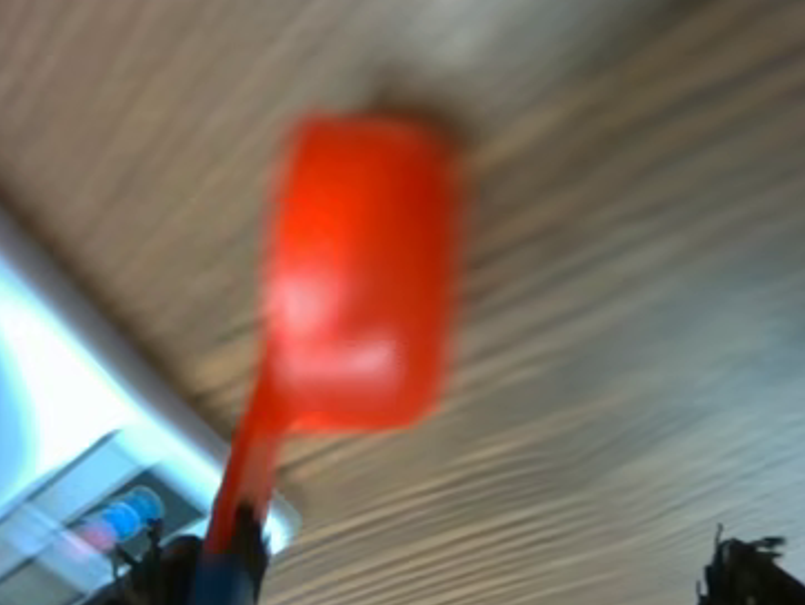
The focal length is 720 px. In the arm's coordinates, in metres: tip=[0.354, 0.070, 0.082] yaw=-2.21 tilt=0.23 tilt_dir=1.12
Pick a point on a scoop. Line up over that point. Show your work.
Scoop: pixel (359, 265)
Spot straight below the gripper: (560, 289)
Gap right in the image ~ -0.033 m
Gap up in the image ~ 0.021 m
Image right, in the arm's axes = (cos(yaw), sin(yaw)) = (cos(-2.21), sin(-2.21)) = (-0.597, -0.803)
Image up, in the arm's axes = (-sin(yaw), cos(yaw)) = (0.803, -0.597)
Move = gap right * image right + gap up * image up = -0.033 * (-0.597, -0.803) + 0.021 * (0.803, -0.597) = (0.037, 0.014) m
New position = tip + move = (0.354, 0.070) + (0.037, 0.014) = (0.391, 0.084) m
Distance to move = sqrt(0.037**2 + 0.014**2) = 0.040 m
Lined up to begin with (within 0.02 m)? 0.040 >= 0.02, so no
